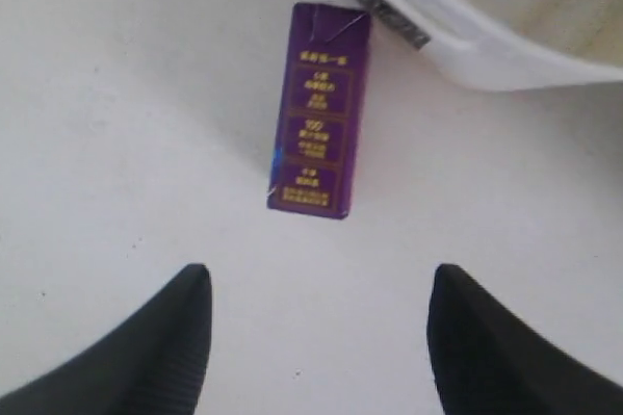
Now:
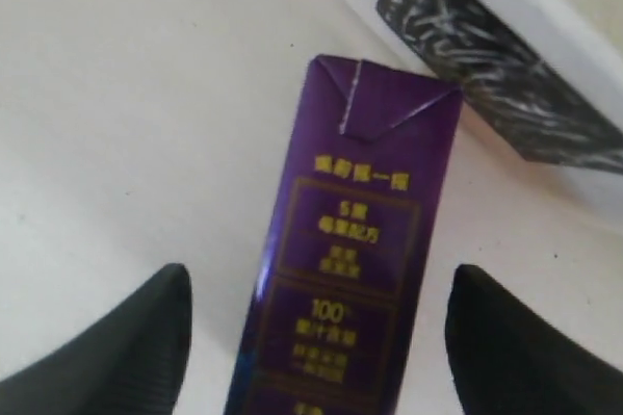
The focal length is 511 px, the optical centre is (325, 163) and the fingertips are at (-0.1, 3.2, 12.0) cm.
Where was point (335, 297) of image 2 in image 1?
[316, 118]
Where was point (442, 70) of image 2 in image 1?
[366, 6]
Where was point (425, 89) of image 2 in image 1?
[351, 15]
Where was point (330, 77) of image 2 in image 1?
[304, 13]
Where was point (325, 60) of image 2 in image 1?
[300, 5]
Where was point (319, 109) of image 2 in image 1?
[300, 29]
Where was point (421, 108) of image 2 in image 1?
[349, 24]
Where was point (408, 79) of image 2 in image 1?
[341, 11]
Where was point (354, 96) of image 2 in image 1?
[316, 22]
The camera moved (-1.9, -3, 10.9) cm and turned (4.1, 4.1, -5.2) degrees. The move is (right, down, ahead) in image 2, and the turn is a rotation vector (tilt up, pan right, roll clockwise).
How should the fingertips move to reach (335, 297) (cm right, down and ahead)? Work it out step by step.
In image 1: (316, 118)
Lens distortion: small
With the camera's turn undone = (316, 118) rotated by (-4.1, -4.1, 5.2) degrees = (282, 152)
Shift in y = 152 − 297 = -145 px
Pixels from centre = 152 − 163 = -11 px
Depth = (focal length × move down − pixels from centre × move ahead) / shift = (511 × (-3) − (-11) × 10.9) / (-145) = (-1533 − (-119.9)) / (-145) = -1413.1 / (-145) = 9.7 cm
Right of the camera = (x − centre x) × depth / focal length = (335 − 325) × 9.7 / 511 = 0.2 cm
Down from the camera = (y − centre y) × depth / focal length = (297 − 163) × 9.7 / 511 = 2.5 cm
From the fingertips = (right, down, depth) − fingertips = (0.2, 2.5, 9.7) − (-0.1, 3.2, 12.0) = (0.3, -0.7, -2.3) cm
Between the fingers? maybe
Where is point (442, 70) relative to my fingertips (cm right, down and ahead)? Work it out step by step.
In image 1: (366, 6)
Lens distortion: small
With the camera's turn undone = (366, 6) rotated by (-4.1, -4.1, 5.2) degrees = (341, 48)
Shift in x = 341 − 442 = -101 px
Pixels from centre = 341 − 325 = 16 px
Depth = (focal length × move right − pixels from centre × move ahead) / shift = (511 × (-1.9) − 16 × 10.9) / (-101) = (-970.9 − 174.4) / (-101) = -1145.3 / (-101) = 11.3 cm
Right of the camera = (x − centre x) × depth / focal length = (442 − 325) × 11.3 / 511 = 2.6 cm
Down from the camera = (y − centre y) × depth / focal length = (70 − 163) × 11.3 / 511 = -2.1 cm
From the fingertips = (right, down, depth) − fingertips = (2.6, -2.1, 11.3) − (-0.1, 3.2, 12.0) = (2.7, -5.3, -0.7) cm
Between the fingers? no
